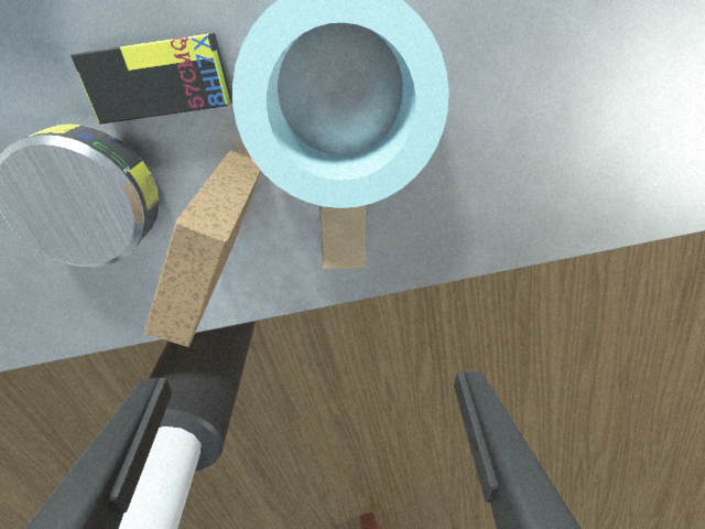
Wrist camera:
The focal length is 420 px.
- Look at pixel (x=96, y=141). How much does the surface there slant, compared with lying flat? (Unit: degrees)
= 90
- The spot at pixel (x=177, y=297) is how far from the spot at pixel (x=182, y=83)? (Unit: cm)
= 12.4
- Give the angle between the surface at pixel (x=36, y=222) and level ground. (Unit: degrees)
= 0
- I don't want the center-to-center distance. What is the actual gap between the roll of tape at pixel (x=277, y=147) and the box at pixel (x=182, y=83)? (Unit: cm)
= 1.1
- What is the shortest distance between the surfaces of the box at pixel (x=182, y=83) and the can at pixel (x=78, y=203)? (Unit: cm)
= 0.8
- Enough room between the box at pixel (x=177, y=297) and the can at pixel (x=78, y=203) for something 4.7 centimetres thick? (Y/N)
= N
